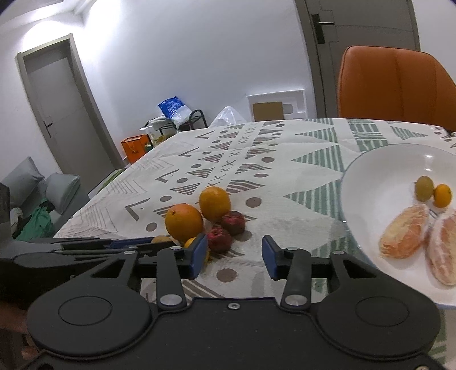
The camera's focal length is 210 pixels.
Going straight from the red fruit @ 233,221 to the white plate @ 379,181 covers 16 centimeters.
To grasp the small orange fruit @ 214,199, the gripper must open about 4 centimeters.
